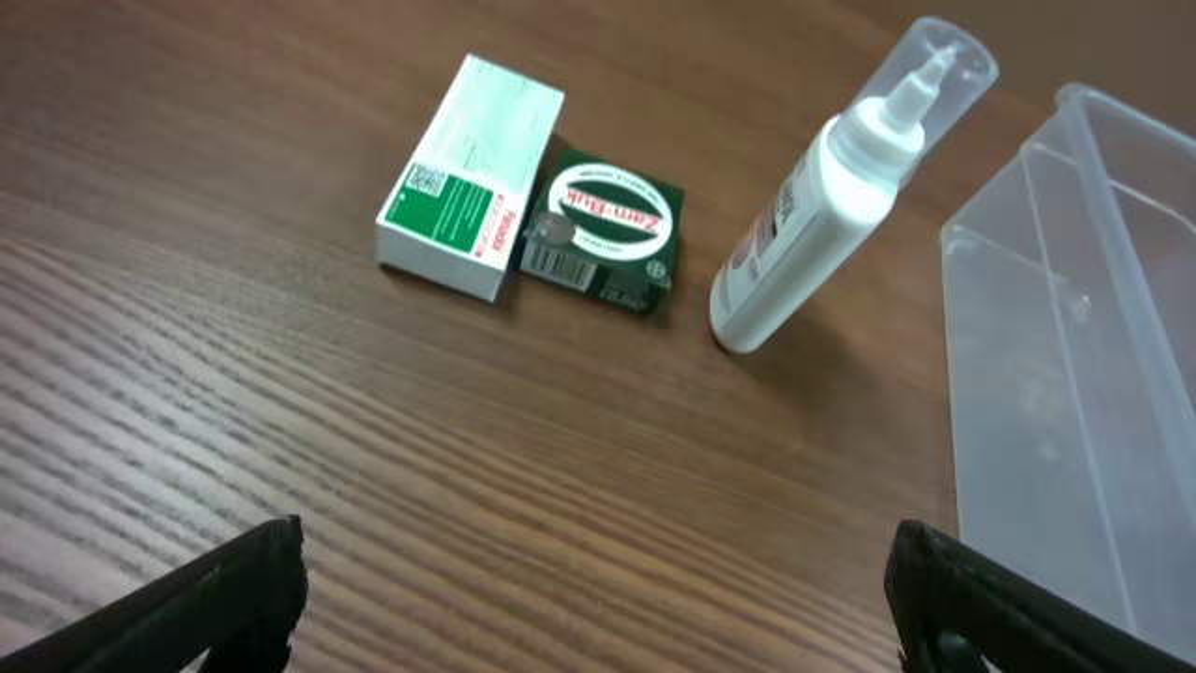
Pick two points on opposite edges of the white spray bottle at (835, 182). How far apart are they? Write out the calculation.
Physical size ≈ 3.4 cm
Opposite edges: (804, 157), (882, 219)
Size in pixels = √((882 − 804)² + (219 − 157)²) = 100 px
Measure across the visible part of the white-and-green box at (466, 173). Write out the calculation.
Physical size ≈ 4.9 cm
Opposite edges: (413, 154), (528, 195)
Size in pixels = √((528 − 413)² + (195 − 154)²) = 122 px
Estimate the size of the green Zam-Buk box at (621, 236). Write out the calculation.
Physical size ≈ 6.2 cm
Opposite edges: (537, 206), (676, 256)
Size in pixels = √((676 − 537)² + (256 − 206)²) = 148 px
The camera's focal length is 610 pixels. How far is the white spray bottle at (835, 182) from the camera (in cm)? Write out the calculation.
Distance from the camera = focal length × physical size ÷ size in pixels = 610 × 3.4 ÷ 100 = 20.7 cm
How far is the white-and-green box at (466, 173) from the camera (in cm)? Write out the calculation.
Distance from the camera = focal length × physical size ÷ size in pixels = 610 × 4.9 ÷ 122 = 24.5 cm
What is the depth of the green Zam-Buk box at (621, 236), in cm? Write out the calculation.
Distance from the camera = focal length × physical size ÷ size in pixels = 610 × 6.2 ÷ 148 = 25.6 cm
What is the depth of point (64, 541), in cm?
16.7
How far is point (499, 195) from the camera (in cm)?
24.8
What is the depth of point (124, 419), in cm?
18.8
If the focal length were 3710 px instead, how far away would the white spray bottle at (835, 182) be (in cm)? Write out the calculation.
Distance from the camera = focal length × physical size ÷ size in pixels = 3710 × 3.4 ÷ 100 = 126.1 cm
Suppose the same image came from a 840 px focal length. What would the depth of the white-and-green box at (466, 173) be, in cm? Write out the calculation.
Distance from the camera = focal length × physical size ÷ size in pixels = 840 × 4.9 ÷ 122 = 33.7 cm
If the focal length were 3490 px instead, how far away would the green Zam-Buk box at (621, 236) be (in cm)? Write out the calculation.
Distance from the camera = focal length × physical size ÷ size in pixels = 3490 × 6.2 ÷ 148 = 146.2 cm
